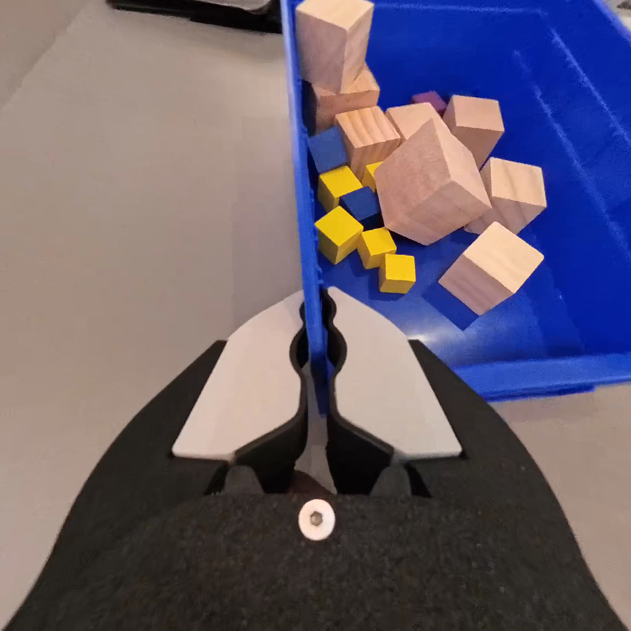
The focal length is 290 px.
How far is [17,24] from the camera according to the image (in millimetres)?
327

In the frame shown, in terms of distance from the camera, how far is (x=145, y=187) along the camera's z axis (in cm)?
24.3

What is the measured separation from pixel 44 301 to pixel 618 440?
0.384 meters

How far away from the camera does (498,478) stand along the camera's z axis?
5.8cm

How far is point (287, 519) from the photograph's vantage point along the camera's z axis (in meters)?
0.049

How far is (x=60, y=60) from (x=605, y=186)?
0.486 meters

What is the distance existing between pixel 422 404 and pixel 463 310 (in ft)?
0.522

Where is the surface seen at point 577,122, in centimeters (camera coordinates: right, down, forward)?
(18.2, -13.4, 20.1)

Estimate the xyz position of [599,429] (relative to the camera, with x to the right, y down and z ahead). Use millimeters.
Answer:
(181, 73, 184)

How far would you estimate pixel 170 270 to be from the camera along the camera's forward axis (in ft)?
0.703

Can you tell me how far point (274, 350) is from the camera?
9.1 cm

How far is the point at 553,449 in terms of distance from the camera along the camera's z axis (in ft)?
0.585

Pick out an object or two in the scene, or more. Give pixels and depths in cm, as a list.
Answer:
- blue box (596,199): 18.9 cm

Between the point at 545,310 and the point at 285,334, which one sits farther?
the point at 545,310

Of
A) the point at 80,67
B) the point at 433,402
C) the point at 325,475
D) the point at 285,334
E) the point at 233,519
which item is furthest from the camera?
the point at 80,67

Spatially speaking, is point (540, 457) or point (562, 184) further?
point (562, 184)

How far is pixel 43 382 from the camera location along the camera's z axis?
18.2 cm

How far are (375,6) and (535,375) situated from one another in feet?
0.918
